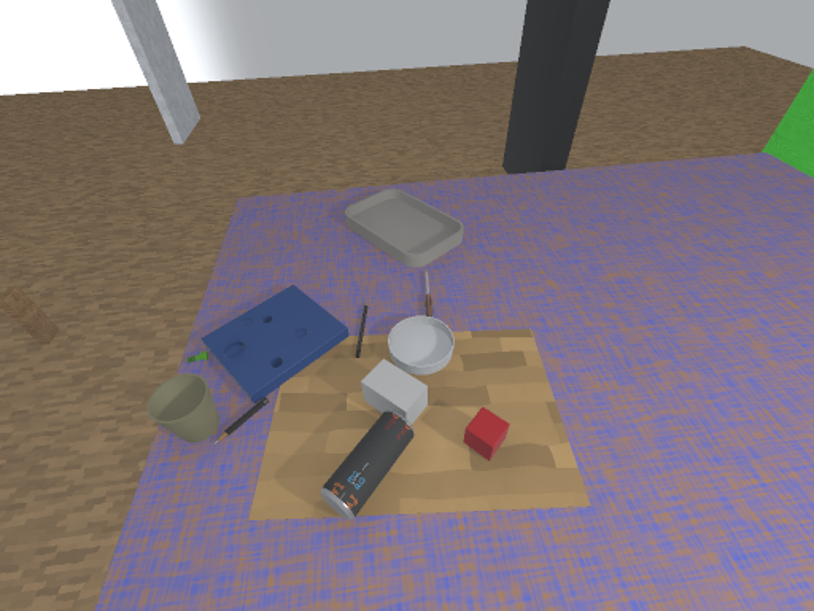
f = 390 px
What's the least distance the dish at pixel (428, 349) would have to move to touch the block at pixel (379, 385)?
about 27 mm
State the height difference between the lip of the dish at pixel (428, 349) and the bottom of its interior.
about 18 mm
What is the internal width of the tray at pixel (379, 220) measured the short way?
about 159 mm
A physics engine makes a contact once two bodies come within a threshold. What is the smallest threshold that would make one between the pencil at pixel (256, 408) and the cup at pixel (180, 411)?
about 15 mm
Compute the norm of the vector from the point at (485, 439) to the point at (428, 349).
about 196 mm
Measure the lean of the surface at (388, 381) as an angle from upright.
about 90 degrees
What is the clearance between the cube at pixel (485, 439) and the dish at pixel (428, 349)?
about 105 mm
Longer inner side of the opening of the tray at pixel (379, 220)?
about 252 mm
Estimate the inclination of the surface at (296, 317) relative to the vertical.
about 90 degrees
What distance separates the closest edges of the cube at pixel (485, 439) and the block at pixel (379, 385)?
about 75 mm
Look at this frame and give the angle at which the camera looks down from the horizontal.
about 45 degrees
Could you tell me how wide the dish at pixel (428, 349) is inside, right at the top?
about 107 mm
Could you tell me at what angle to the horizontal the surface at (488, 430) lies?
about 1 degree
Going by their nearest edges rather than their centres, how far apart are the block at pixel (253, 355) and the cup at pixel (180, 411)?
about 44 mm
